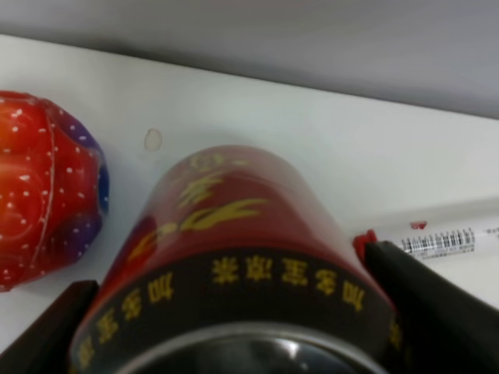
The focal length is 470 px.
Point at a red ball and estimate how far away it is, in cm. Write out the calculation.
Location: (44, 195)
Edge pixels: (54, 104), (54, 269)
Size in pixels = 269 − 104 = 165 px
Physical size ≈ 5.4 cm
Depth = focal length × physical size / size in pixels = 470 × 5.4 / 165 = 15.4 cm
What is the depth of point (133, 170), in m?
0.215
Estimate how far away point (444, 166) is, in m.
0.207
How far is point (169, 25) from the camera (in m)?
0.195
